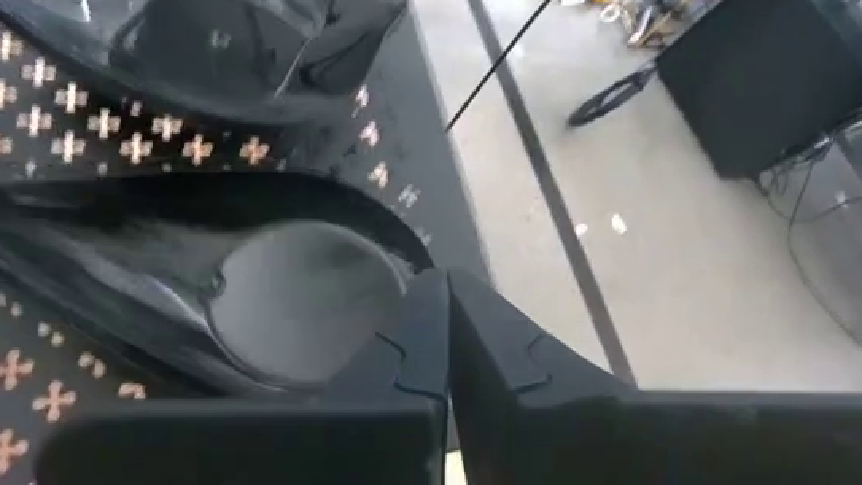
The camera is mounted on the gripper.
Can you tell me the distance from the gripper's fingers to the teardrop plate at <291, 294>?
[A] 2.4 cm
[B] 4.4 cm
[B] 4.4 cm
